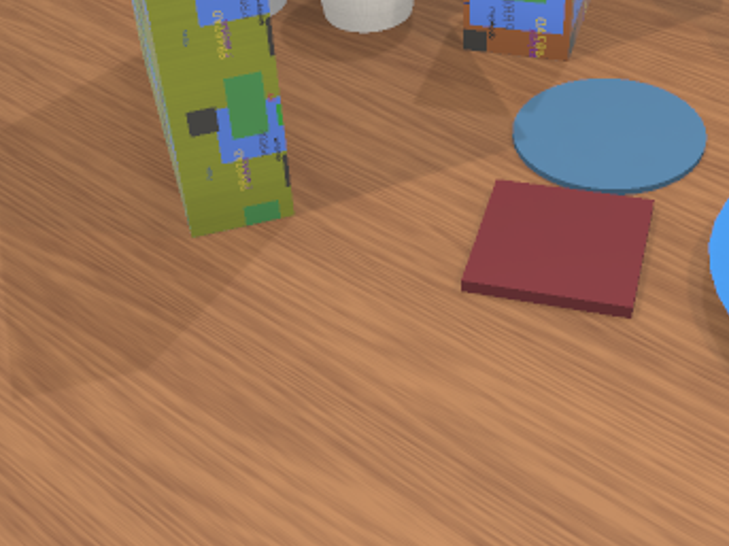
Can you tell how far the tile at (560, 247) is from the camera in inches? Just the number.
24
How far into the scene is the coaster at (608, 137), counting from the camera in inches? Just the number.
27
Tell me which of the point at (470, 264) and the point at (481, 479) is more distant from the lens.
point at (470, 264)
Measure how far the coaster at (608, 137) and the point at (568, 185) are from each other. (Unit: inches) Just the number.
2
Find the distance between the point at (77, 239) and the tile at (560, 247). (Unit: inches) Just the number.
10
How far away from the viewer does the point at (568, 185) sit in inches? Just the number.
26
Looking at this photo, what's the depth of the point at (190, 130) in inches? Just the number.
24
